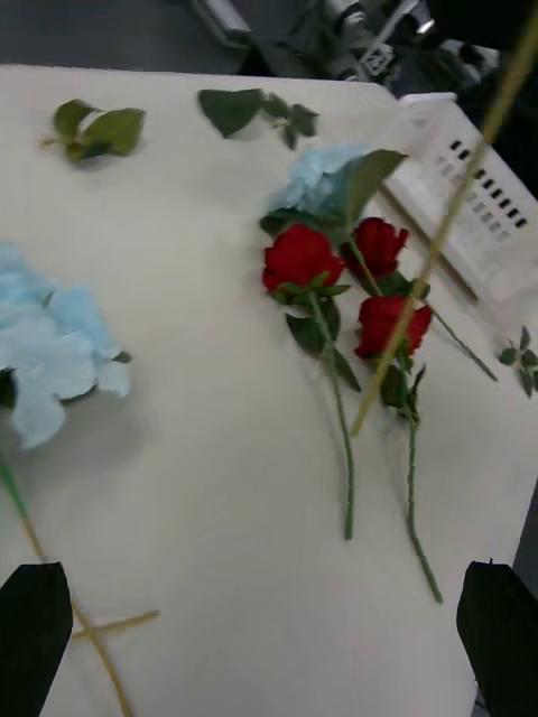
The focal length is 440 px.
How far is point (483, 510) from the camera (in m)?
0.50
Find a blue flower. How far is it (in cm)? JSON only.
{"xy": [314, 183], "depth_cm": 52.4}
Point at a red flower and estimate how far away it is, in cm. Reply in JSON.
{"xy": [299, 254], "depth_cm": 44.2}
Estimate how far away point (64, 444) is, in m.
0.29
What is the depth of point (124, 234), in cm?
40.4
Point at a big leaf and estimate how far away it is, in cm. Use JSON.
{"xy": [226, 113], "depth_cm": 57.0}
